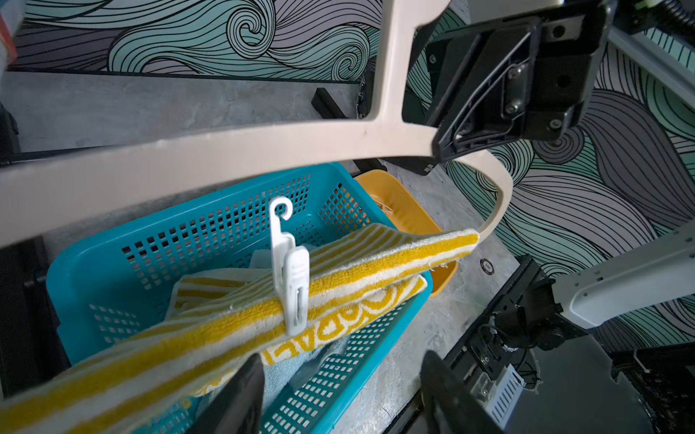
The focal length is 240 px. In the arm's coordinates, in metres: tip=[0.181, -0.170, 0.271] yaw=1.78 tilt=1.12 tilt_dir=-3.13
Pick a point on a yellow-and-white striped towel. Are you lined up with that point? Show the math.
Yellow-and-white striped towel: at (377, 266)
Going straight down, the gripper lands at: (261, 390)
Gap right in the picture ≈ 0.036 m
Gap up in the picture ≈ 0.057 m
Picture right, in the arm's axes = (cos(yaw), sin(yaw)) = (cos(1.78), sin(1.78)) = (-0.208, 0.978)
Picture up, in the arm's axes = (-sin(yaw), cos(yaw)) = (-0.978, -0.208)
Move = gap right × picture right + gap up × picture up = 0.036 × (-0.208, 0.978) + 0.057 × (-0.978, -0.208) = (-0.063, 0.023) m
New position = tip + move = (0.181, -0.170) + (-0.063, 0.023) = (0.118, -0.147) m
Distance to move = √((-0.063)² + 0.023²) = 0.067 m
Lined up (within 0.02 m)? 0.067 ≥ 0.02, so no
